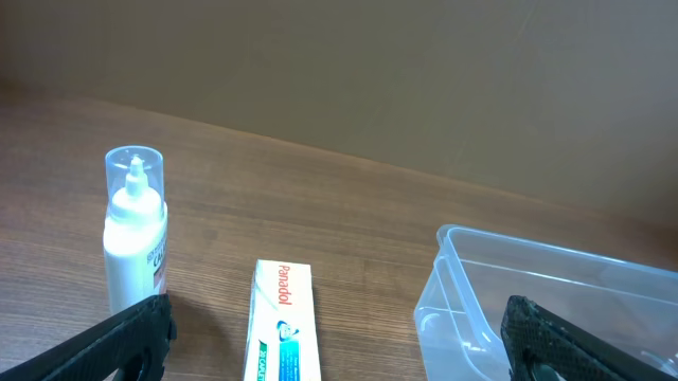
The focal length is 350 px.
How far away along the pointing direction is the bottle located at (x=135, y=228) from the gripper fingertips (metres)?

0.098 m

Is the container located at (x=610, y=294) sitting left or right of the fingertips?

right

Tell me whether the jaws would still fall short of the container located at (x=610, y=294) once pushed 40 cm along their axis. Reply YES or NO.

NO

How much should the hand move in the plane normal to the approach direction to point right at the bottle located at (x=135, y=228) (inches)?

left: 4.7 in; down: 1.3 in

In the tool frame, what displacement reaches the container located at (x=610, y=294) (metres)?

right: 0.266 m; down: 0.166 m; forward: 0.186 m

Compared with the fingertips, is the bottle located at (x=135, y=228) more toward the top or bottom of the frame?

top

